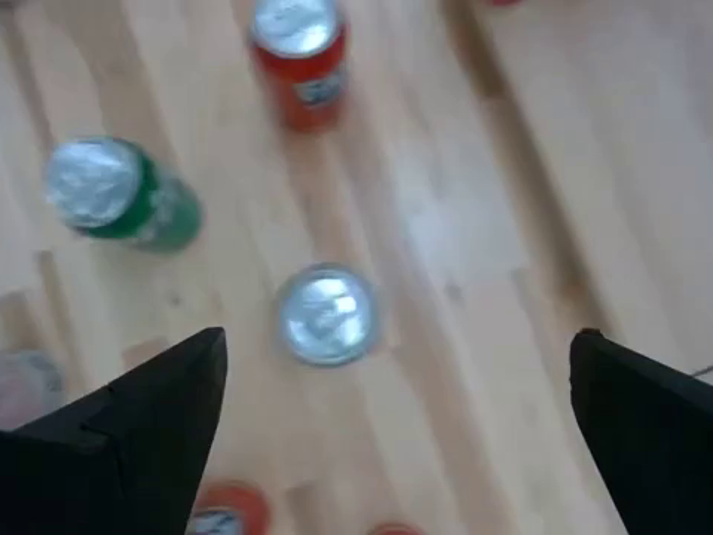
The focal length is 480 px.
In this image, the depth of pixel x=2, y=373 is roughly 0.326 metres.
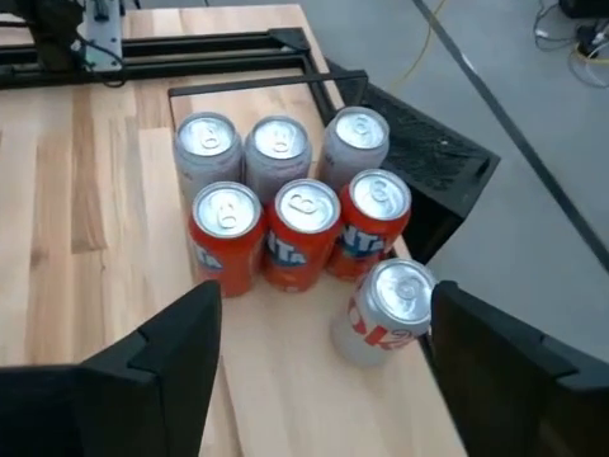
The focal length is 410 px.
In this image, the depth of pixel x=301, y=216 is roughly 0.344 metres.
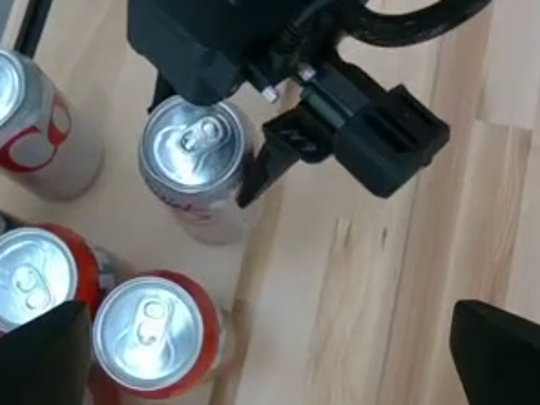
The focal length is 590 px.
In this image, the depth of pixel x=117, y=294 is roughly 0.288 metres.
